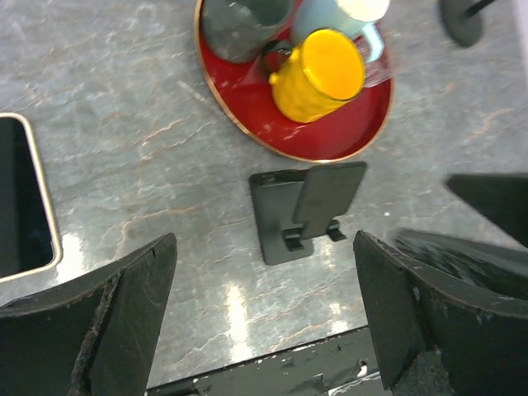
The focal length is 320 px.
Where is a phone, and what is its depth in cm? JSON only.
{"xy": [30, 247], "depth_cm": 29.4}
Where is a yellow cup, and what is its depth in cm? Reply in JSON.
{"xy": [322, 76], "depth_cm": 35.5}
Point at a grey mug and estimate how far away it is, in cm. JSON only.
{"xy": [237, 26], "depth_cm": 33.4}
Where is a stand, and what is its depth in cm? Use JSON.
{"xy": [298, 204], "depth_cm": 30.2}
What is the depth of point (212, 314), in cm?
36.3
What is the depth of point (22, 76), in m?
0.32
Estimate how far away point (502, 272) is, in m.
0.16
